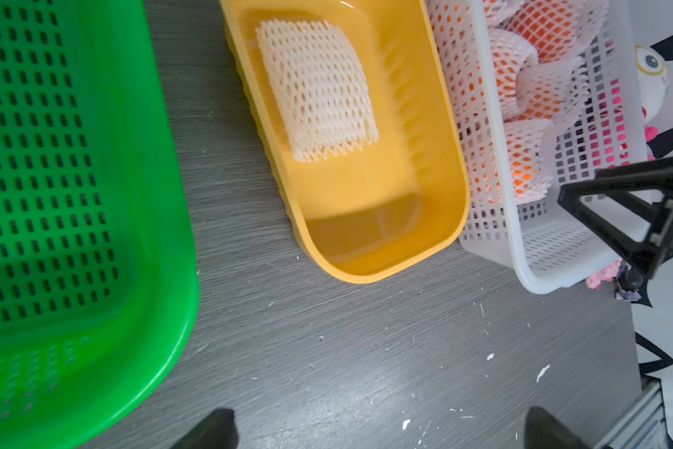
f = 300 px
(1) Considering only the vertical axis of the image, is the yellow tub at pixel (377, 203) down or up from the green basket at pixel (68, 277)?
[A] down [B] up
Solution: [B] up
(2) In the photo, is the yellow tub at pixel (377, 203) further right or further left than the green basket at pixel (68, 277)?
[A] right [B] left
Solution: [A] right
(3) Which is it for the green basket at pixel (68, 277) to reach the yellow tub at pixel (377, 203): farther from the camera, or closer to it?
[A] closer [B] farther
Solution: [B] farther
